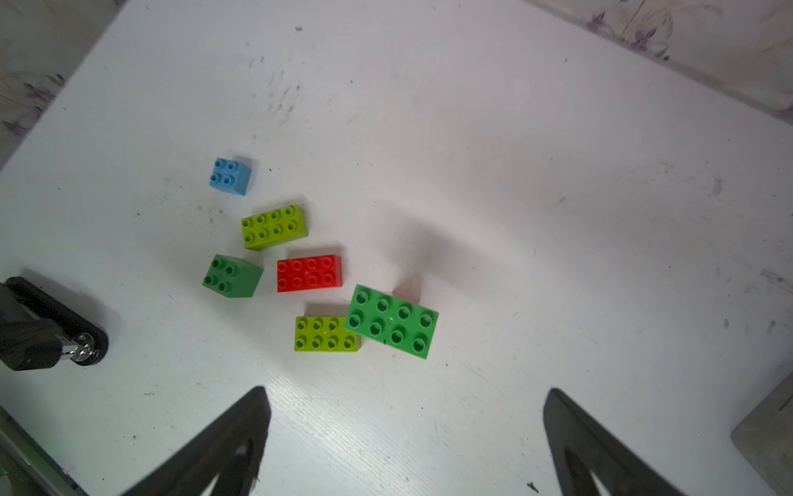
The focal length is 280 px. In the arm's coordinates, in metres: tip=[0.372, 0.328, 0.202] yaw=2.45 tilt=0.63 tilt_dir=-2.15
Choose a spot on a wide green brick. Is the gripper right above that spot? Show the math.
Wide green brick: at (397, 323)
Where the gripper would land: (412, 348)
Gap right in the image ≈ -0.011 m
Gap up in the image ≈ 0.016 m
Image right, in the arm's axes = (cos(yaw), sin(yaw)) = (cos(2.45), sin(2.45)) = (-0.770, 0.638)
Image up, in the arm's axes = (-sin(yaw), cos(yaw)) = (-0.638, -0.770)
Move = gap right · image right + gap up · image up = -0.011 · (-0.770, 0.638) + 0.016 · (-0.638, -0.770) = (-0.002, -0.019) m
Goal = tip + move = (0.372, 0.328) + (-0.002, -0.019) = (0.370, 0.309) m
Length of the move = √((-0.002)² + (-0.019)²) = 0.019 m
Lined up (within 0.02 m)? 0.019 < 0.02, so yes
